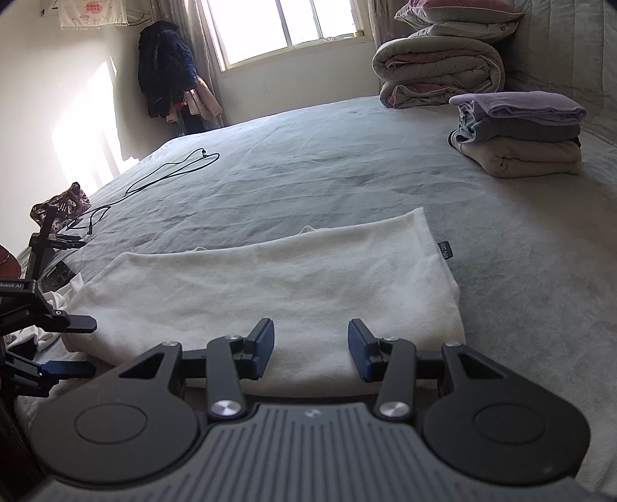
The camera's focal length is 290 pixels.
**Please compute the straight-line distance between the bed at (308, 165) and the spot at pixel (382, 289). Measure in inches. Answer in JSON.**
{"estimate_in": 15}

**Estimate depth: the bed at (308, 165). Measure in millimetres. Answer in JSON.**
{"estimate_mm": 516}

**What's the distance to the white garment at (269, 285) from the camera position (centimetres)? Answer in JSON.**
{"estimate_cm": 20}

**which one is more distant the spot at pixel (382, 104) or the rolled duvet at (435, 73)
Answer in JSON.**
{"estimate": "spot at pixel (382, 104)"}

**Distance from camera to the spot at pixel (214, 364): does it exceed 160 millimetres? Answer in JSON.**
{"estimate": false}

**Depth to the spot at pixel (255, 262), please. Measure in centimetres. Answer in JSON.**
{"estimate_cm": 24}

